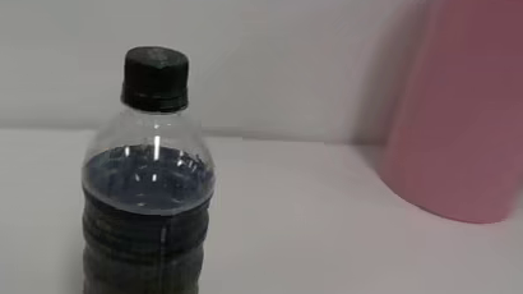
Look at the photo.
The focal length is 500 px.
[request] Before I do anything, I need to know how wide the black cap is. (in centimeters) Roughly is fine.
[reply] 3
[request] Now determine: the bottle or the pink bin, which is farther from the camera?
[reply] pink bin
